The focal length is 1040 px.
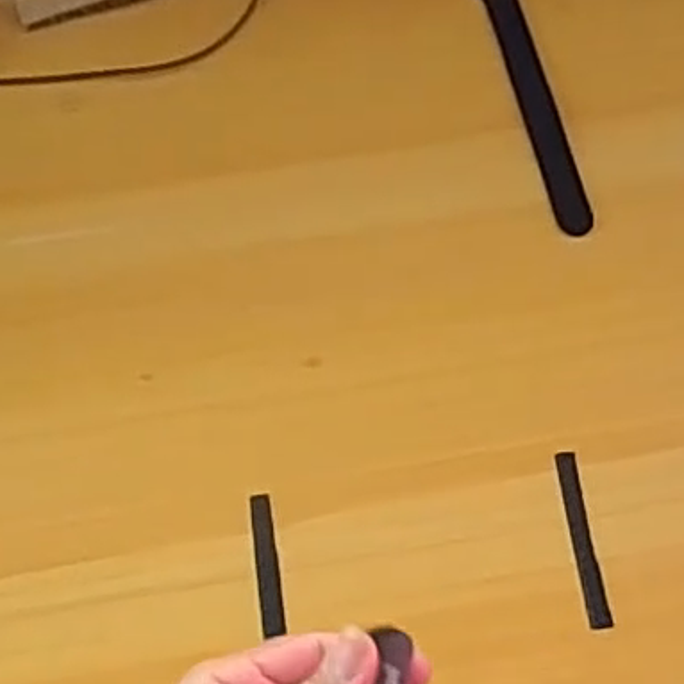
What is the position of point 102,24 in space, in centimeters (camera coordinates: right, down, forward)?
(-13.7, -17.8, 64.2)

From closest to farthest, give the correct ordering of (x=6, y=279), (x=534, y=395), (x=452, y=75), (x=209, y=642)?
(x=209, y=642) < (x=534, y=395) < (x=6, y=279) < (x=452, y=75)

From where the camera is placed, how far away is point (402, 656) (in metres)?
0.331

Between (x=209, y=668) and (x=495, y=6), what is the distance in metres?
0.447

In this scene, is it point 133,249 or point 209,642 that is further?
point 133,249

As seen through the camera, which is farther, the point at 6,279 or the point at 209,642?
the point at 6,279

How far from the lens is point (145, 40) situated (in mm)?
633

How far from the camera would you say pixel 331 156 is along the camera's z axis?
587 millimetres

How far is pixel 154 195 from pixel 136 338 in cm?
9.0

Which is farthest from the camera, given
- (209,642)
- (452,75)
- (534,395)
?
(452,75)

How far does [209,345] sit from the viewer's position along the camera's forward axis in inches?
20.49

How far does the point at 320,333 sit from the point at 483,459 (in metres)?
0.106

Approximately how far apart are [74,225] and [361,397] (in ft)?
0.600

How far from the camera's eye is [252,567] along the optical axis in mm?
450

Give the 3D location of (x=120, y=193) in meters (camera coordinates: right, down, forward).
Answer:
(-0.117, -0.075, 0.573)

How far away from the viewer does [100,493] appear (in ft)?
1.565

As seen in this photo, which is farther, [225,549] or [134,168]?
[134,168]

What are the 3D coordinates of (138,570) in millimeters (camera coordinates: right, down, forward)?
(-90, 101, 451)

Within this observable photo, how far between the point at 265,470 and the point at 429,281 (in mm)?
134

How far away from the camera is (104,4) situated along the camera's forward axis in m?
0.655

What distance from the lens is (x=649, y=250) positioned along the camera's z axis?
0.526 m

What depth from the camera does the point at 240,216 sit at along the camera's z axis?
56.7 cm

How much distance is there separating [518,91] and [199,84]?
0.178m
